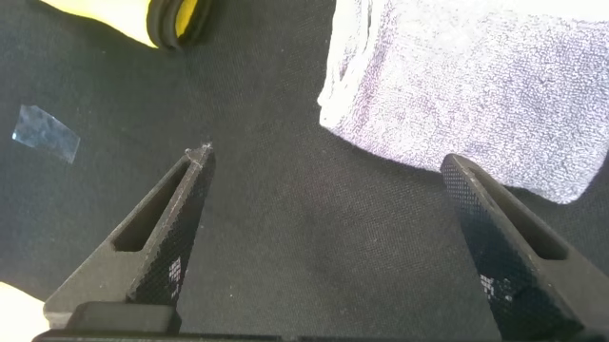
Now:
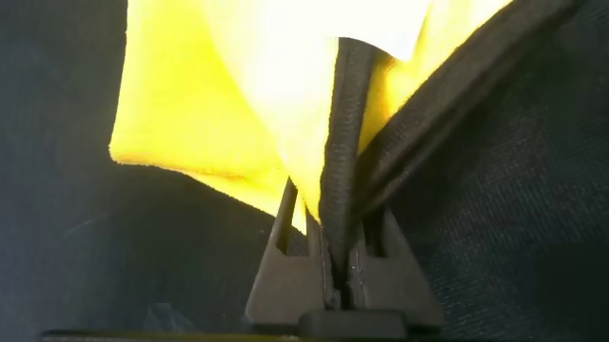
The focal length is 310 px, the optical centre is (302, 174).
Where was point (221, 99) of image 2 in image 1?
out of view
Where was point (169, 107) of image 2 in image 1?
out of view
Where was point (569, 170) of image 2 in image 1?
[265, 19]
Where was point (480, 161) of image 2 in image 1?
[226, 12]
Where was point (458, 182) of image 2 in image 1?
[215, 25]
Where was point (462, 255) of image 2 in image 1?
[214, 66]
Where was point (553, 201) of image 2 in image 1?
[257, 36]
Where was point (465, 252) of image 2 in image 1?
[216, 64]
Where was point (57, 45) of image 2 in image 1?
out of view
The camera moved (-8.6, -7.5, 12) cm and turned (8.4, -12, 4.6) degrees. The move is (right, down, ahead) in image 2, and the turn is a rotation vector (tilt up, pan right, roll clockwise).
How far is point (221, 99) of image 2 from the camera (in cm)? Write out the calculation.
In image 1: out of view, so can't triangulate
Estimated depth ~ 13.5 cm
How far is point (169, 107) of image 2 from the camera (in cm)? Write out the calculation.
In image 1: out of view, so can't triangulate
Estimated depth ~ 13.4 cm
